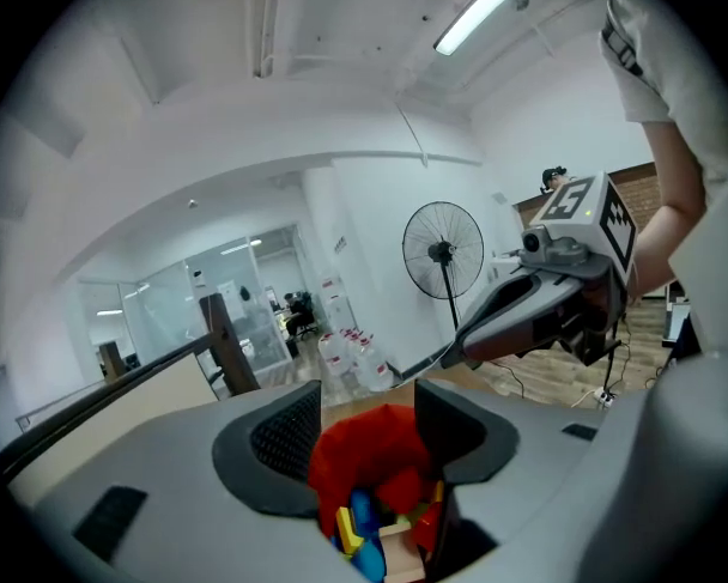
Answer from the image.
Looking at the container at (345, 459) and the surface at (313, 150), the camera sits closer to the container at (345, 459).
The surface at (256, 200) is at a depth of two hundred seventy-four centimetres.
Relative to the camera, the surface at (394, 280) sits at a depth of one hundred fifty-six centimetres.
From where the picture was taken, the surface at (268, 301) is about two hundred ninety-eight centimetres away.
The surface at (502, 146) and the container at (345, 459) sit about three hundred forty-one centimetres from each other.
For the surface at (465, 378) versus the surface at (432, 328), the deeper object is the surface at (432, 328).
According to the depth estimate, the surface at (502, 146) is one hundred seventy-six centimetres from the camera.
